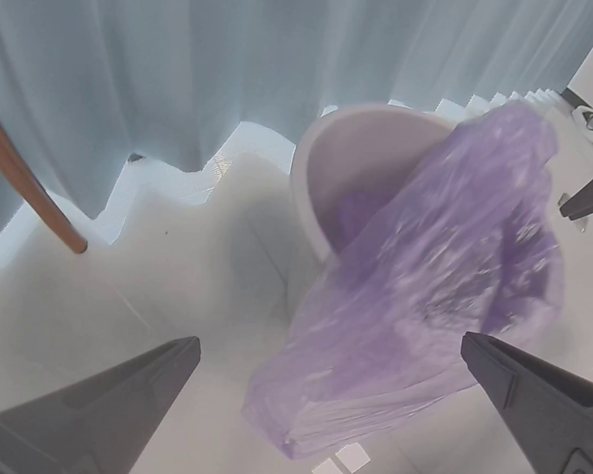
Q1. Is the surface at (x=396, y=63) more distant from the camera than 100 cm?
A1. Nope

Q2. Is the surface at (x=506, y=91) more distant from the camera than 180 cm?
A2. Nope

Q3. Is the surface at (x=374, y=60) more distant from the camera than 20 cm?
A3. Yep

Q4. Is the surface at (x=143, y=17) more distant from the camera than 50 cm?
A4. Nope

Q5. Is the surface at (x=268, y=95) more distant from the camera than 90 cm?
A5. Nope

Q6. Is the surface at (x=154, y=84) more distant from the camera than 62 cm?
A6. Nope

